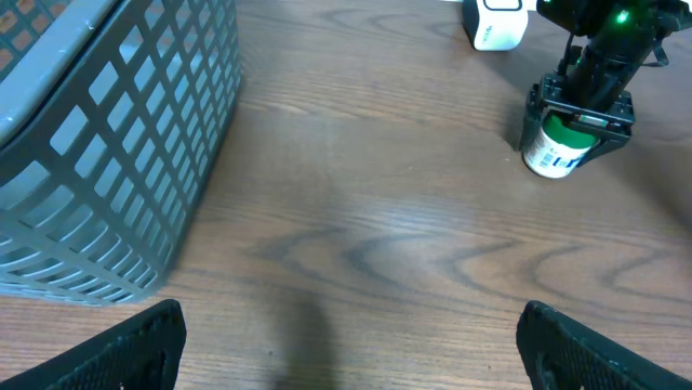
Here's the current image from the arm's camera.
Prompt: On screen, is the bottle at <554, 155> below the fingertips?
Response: No.

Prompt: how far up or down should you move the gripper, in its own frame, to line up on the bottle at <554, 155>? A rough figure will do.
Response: Down 8 cm.

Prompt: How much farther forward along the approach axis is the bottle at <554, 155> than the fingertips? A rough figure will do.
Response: Around 35 cm.

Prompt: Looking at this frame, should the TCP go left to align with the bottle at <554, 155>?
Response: No.

